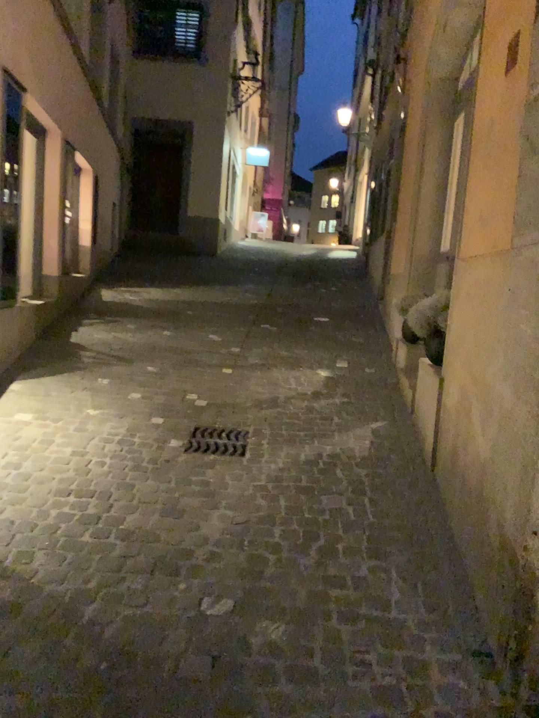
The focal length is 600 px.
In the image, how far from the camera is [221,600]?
217 cm

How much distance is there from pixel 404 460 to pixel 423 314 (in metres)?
1.01

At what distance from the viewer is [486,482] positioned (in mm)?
2238

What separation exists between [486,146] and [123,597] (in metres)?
2.33

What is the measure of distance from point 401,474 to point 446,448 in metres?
0.31

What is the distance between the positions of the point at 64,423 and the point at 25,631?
6.08 ft

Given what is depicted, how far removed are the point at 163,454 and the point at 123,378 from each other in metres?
1.39

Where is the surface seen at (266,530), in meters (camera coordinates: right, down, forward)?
(-0.01, 0.80, 2.68)

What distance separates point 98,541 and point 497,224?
2.15 metres

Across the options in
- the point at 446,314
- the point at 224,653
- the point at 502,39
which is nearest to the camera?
the point at 224,653

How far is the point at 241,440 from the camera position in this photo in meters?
3.70

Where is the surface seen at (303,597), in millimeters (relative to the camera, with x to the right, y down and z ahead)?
(129, 918, 2227)

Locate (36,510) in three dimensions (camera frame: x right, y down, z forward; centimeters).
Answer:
(-104, 72, 269)

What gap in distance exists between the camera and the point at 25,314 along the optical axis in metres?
4.93

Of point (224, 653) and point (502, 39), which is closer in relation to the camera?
point (224, 653)

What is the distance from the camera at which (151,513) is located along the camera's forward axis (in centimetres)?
275

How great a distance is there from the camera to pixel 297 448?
3.61 meters

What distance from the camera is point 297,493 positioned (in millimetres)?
3041

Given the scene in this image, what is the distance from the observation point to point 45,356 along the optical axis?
16.2ft

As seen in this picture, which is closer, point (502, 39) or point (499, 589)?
point (499, 589)

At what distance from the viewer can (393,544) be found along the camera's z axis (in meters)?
2.62

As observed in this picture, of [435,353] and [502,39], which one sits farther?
[435,353]

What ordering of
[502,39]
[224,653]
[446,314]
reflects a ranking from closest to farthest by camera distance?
[224,653] < [502,39] < [446,314]
